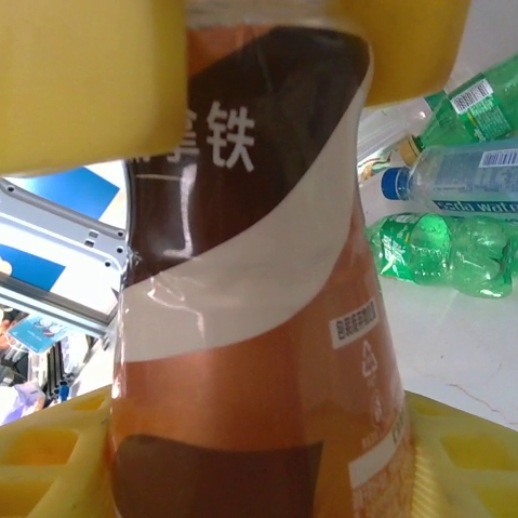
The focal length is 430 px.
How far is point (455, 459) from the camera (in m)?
0.066
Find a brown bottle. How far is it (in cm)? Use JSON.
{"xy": [257, 356], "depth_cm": 5.7}
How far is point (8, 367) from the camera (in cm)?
113.2
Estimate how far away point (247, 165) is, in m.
0.054
